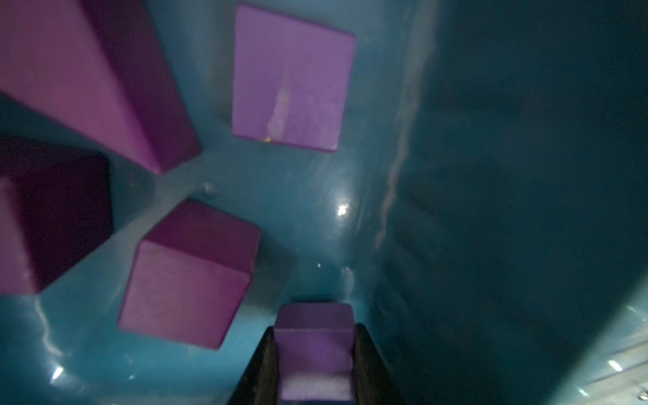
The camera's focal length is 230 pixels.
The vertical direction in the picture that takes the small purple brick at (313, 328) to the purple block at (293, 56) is up.
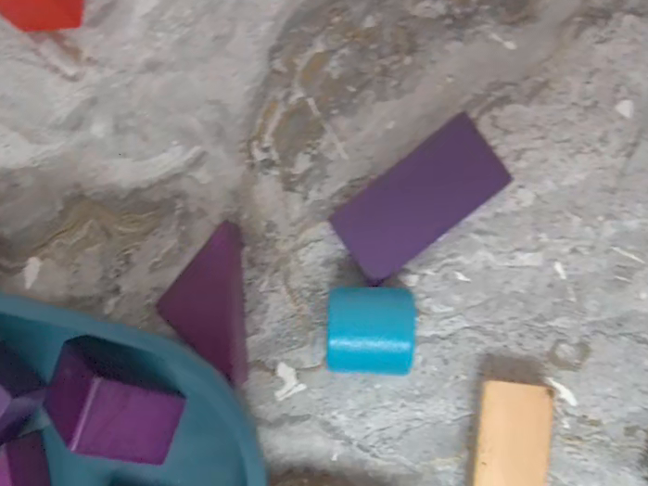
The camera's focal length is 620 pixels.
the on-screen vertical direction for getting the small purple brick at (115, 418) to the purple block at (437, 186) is up
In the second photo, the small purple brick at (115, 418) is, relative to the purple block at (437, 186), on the left.
